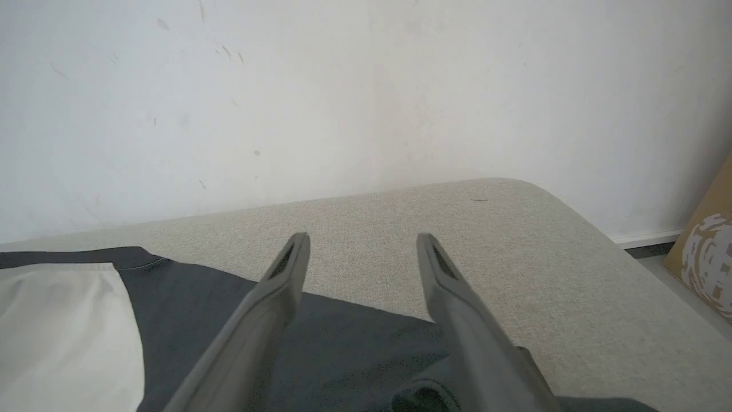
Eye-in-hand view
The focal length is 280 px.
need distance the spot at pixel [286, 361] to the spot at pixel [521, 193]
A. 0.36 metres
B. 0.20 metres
A
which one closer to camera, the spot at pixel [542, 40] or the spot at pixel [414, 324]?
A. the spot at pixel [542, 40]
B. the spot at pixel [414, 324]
B
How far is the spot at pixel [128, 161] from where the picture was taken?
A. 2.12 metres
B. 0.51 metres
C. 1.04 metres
B
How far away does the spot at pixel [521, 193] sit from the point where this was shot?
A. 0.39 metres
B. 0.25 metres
A
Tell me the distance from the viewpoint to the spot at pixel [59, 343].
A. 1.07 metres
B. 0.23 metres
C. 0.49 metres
B
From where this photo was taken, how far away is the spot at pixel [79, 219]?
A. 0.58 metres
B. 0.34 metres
A
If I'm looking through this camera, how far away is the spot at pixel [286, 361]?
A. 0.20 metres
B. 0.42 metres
A
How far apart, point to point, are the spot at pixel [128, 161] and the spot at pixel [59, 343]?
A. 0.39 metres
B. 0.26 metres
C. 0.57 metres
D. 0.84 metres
A
